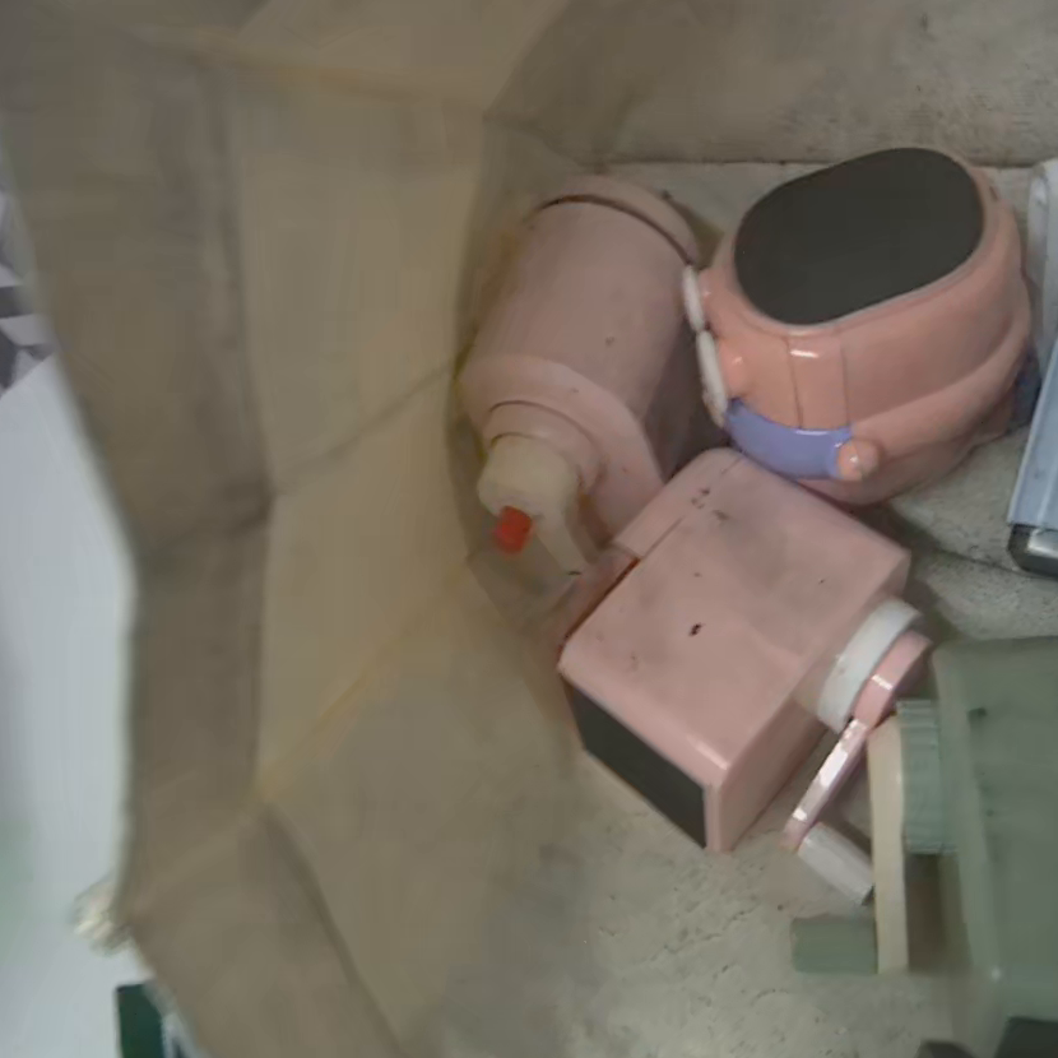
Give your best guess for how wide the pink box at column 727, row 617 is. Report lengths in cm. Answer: Approx. 5.5 centimetres.
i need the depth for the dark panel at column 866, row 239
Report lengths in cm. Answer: Approx. 18.3 centimetres.
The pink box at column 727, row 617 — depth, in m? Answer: Approx. 0.183 metres.
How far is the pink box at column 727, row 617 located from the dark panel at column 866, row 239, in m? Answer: Approx. 0.081 metres.
